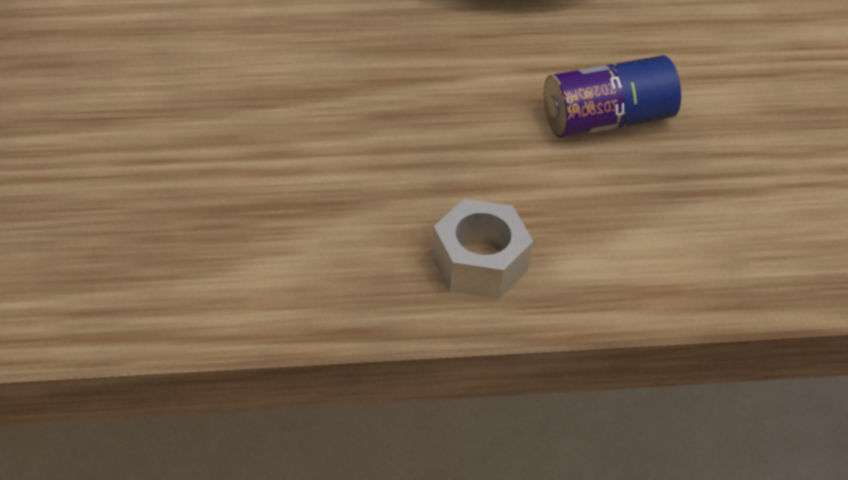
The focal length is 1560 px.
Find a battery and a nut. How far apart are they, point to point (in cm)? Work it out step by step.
Battery: at (612, 96), depth ≈ 62.1 cm
Nut: at (486, 230), depth ≈ 58.9 cm
Difference across the image ≈ 7.4 cm
Depth difference = 62.1 - 58.9 = 3.2 cm
Total distance = √(difference across the image² + depth difference²) = √(7.4² + 3.2²) = 8.1 cm
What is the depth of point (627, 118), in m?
0.63
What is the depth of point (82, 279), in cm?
57.1
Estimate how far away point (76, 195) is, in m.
0.60
